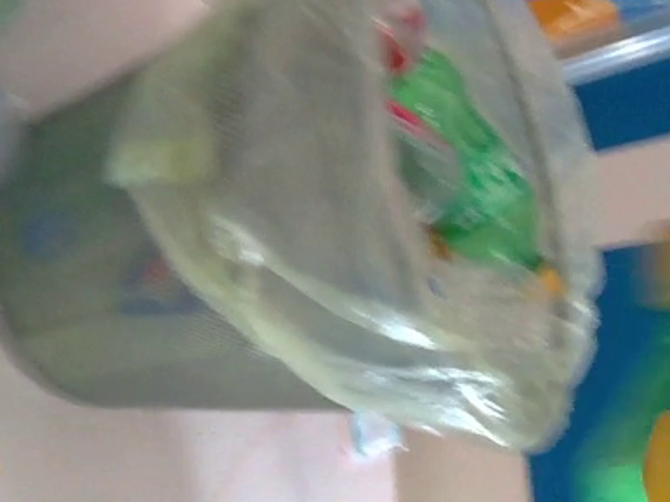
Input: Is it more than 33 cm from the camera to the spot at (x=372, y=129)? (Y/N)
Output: N
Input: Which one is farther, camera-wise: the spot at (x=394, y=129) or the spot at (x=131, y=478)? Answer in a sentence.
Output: I'd go with the spot at (x=131, y=478).
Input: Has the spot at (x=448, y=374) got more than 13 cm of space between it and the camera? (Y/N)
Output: Y
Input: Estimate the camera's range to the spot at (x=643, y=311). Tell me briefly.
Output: 75.2 cm.
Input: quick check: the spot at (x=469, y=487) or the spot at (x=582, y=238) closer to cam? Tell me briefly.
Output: Going with the spot at (x=582, y=238).
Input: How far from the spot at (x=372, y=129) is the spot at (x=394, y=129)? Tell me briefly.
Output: Roughly 3.1 cm in a straight line.
